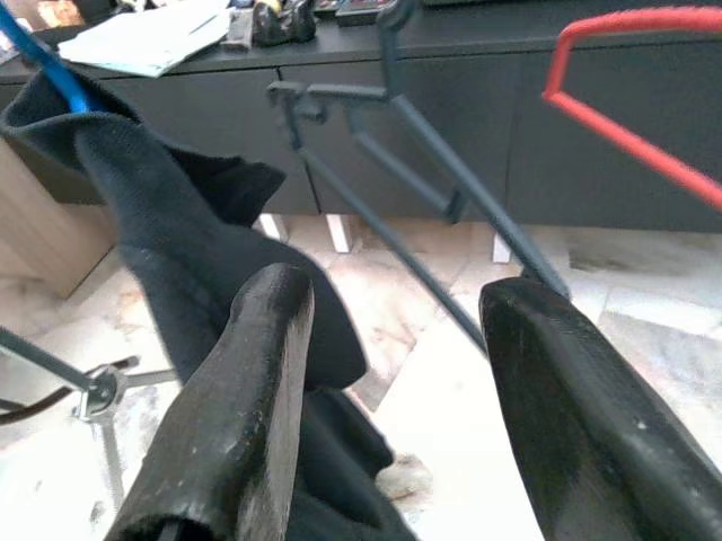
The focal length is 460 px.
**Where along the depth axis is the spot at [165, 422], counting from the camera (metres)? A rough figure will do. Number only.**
0.06

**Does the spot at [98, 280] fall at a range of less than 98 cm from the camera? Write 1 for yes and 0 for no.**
0

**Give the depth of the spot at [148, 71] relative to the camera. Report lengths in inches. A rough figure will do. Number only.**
32

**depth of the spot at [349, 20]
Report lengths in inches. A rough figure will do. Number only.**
31

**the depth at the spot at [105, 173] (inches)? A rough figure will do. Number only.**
8

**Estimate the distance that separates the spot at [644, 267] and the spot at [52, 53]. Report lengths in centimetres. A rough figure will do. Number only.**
113

